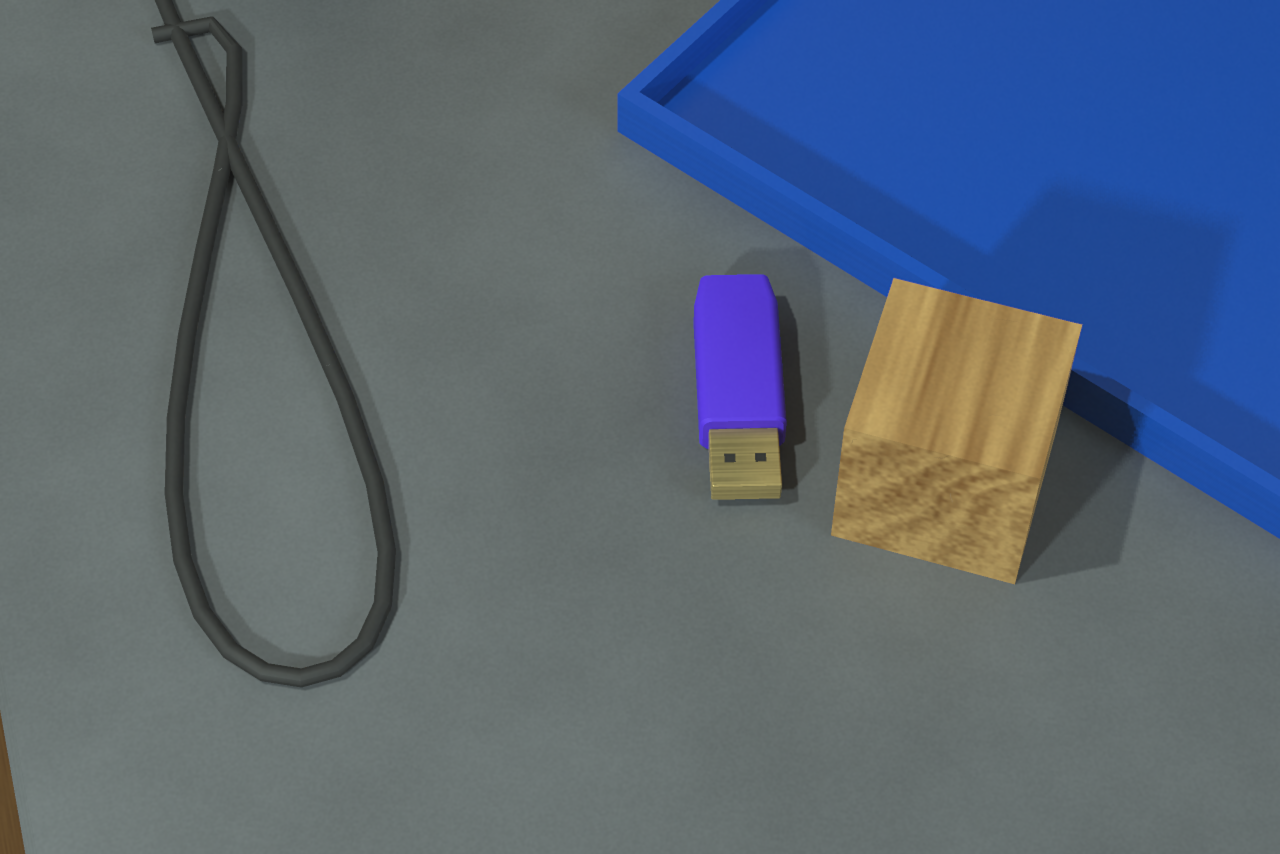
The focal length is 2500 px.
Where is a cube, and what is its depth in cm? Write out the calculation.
Location: (952, 429)
Edges: (916, 557), (984, 301)
Size in the image = sqrt((984 - 916)**2 + (557 - 301)**2) = 265 px
Physical size ~ 4.5 cm
Depth = focal length * physical size / size in the image = 2500 * 4.5 / 265 = 42.5 cm
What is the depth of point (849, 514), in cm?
42.1
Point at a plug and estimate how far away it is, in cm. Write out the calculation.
Location: (740, 385)
Edges: (697, 389), (783, 384)
Size in the image = sqrt((783 - 697)**2 + (389 - 384)**2) = 86 px
Physical size ~ 1.5 cm
Depth = focal length * physical size / size in the image = 2500 * 1.5 / 86 = 43.6 cm
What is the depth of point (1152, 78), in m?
0.484
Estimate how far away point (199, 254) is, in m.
0.458
